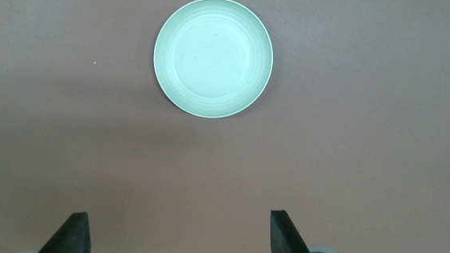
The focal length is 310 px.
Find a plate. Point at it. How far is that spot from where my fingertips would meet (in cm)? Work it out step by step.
Where the fingertips would meet: pixel (180, 216), depth ≈ 16.4 cm
Plate: pixel (213, 48), depth ≈ 59.6 cm
Ahead = object depth - fingertip depth = 59.6 - 16.4 = 43.2 cm
Right of the fingertips ≈ 3.6 cm
Down from the fingertips ≈ -16.9 cm
Straight-line distance = √(ahead² + right² + down²) = √(43.2² + 3.6² + (-16.9)²) = 46.5 cm
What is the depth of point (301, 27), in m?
0.58
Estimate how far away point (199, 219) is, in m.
0.66
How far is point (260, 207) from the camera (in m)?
0.64
